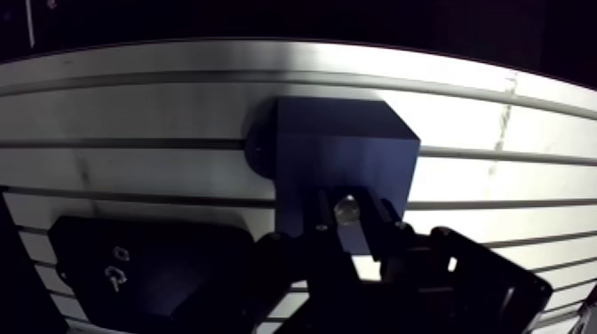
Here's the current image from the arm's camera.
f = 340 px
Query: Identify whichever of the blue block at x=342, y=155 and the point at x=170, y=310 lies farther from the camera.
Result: The point at x=170, y=310, I'd say.
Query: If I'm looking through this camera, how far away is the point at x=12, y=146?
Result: Maybe 0.241 m.
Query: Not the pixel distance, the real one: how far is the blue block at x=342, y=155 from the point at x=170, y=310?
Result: Best guess: 0.261 m.
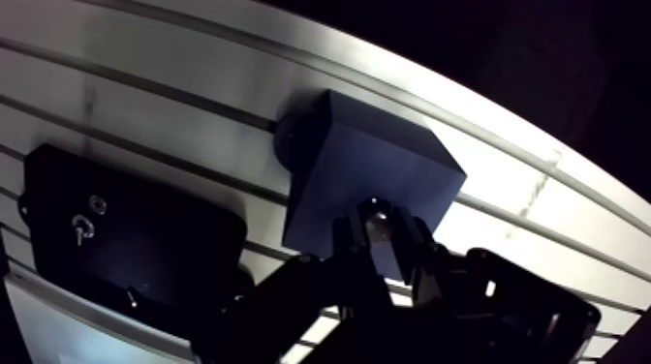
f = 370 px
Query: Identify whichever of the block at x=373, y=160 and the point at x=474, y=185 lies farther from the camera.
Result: The point at x=474, y=185, I'd say.
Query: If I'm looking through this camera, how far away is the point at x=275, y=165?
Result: Maybe 0.254 m.
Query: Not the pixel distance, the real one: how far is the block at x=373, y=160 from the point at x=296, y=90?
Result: Best guess: 0.083 m.
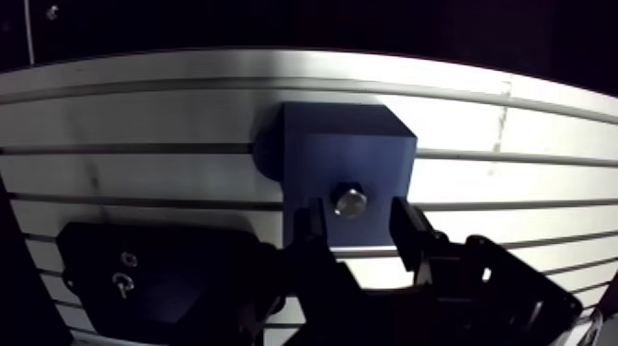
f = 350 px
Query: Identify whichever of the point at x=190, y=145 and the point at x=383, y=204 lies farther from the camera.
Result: The point at x=190, y=145, I'd say.
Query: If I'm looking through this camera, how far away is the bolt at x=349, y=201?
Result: Maybe 0.192 m.
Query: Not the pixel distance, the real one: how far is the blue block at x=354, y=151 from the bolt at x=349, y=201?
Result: Best guess: 0.028 m.
